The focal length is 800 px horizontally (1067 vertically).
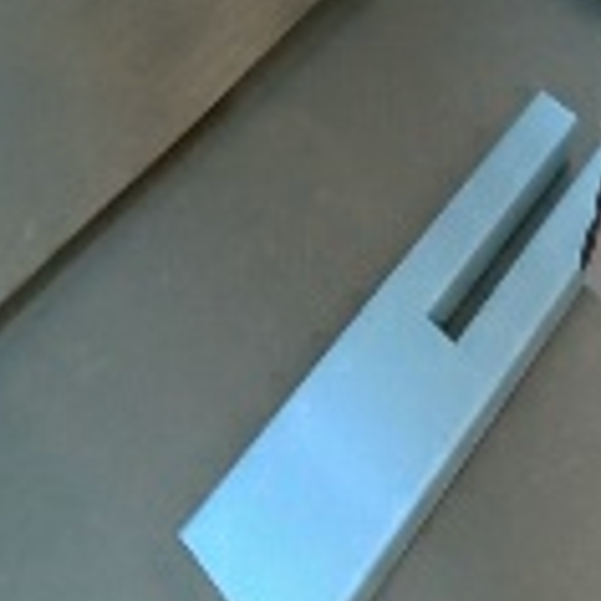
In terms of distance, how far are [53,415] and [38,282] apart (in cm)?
3.7

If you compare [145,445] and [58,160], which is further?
[58,160]

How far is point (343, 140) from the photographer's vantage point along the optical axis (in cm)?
26.9

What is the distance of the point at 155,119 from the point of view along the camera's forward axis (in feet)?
0.856

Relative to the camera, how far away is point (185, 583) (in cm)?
20.9

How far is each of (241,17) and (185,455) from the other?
0.116m

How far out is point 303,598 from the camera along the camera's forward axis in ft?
0.618

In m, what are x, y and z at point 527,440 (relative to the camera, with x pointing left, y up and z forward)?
(-0.062, -0.028, 0.215)

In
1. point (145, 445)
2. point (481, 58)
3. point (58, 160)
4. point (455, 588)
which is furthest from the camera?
point (481, 58)

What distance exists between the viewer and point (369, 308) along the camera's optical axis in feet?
0.723

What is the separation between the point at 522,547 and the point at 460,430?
28 mm

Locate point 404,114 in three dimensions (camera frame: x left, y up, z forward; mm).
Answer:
(-36, 48, 271)

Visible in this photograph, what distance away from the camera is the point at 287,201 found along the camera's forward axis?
260 millimetres

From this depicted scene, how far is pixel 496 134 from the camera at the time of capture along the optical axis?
0.263 m

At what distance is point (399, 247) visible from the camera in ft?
0.810

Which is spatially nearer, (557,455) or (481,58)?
(557,455)

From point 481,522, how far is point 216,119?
0.137 metres

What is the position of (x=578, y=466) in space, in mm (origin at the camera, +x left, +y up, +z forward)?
(-74, -33, 210)

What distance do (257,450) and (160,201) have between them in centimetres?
8.6

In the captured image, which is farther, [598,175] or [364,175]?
[364,175]

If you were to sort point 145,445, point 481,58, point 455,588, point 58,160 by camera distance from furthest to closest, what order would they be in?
point 481,58, point 58,160, point 145,445, point 455,588

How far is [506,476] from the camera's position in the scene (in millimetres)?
211
